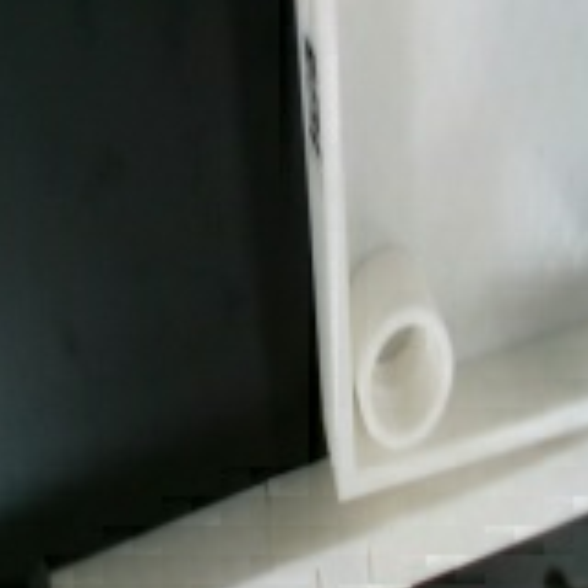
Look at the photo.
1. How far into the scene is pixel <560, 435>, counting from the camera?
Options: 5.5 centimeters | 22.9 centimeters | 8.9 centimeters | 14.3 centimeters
22.9 centimeters
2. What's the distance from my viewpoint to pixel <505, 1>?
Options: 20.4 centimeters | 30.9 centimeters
20.4 centimeters
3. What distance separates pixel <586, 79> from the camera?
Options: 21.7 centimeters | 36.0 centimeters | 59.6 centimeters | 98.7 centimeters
21.7 centimeters
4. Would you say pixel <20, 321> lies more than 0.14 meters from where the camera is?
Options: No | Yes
Yes
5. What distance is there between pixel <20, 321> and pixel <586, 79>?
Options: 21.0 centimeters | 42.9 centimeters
21.0 centimeters
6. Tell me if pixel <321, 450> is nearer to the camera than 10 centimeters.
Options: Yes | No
No
